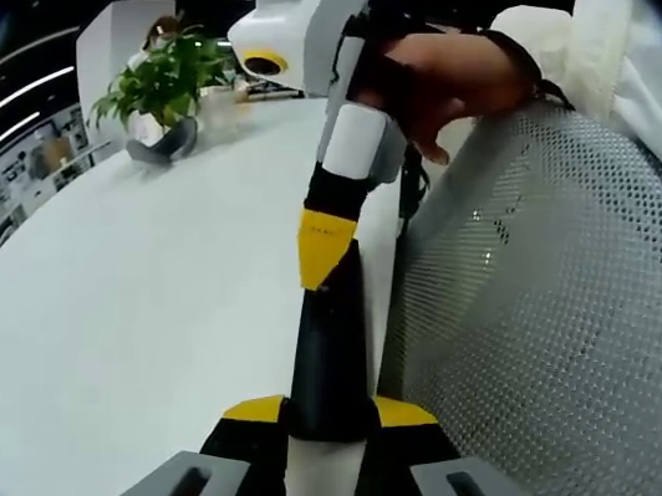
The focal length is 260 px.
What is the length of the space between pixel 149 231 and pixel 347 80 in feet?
0.913

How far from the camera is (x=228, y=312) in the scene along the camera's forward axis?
0.168m

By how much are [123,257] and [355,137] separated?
269mm

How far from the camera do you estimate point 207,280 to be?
0.194 meters

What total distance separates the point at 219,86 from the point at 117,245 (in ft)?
1.441

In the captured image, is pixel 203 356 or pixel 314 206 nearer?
pixel 314 206

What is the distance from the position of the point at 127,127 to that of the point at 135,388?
2.330 feet

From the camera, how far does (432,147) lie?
0.492 ft

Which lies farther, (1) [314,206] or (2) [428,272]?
(2) [428,272]

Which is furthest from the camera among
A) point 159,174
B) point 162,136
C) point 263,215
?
point 162,136

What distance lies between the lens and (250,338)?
15.2cm

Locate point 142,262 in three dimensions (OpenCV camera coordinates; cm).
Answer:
(-18.7, 1.1, 21.3)

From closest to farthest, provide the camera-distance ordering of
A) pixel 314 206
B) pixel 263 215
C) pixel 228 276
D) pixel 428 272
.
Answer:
pixel 314 206
pixel 428 272
pixel 228 276
pixel 263 215

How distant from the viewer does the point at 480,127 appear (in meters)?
0.148

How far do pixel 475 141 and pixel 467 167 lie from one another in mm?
21

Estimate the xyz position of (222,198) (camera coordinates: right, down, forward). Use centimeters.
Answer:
(-13.7, -6.4, 30.9)

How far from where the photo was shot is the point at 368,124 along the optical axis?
9.5 centimetres

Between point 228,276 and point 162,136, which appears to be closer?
point 228,276

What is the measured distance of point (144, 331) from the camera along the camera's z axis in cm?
15.1

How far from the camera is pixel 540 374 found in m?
0.066

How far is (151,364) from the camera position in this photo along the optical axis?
13.0cm

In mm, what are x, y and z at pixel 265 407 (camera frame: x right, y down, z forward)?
(-26, 62, 87)

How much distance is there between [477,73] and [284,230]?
0.667 feet
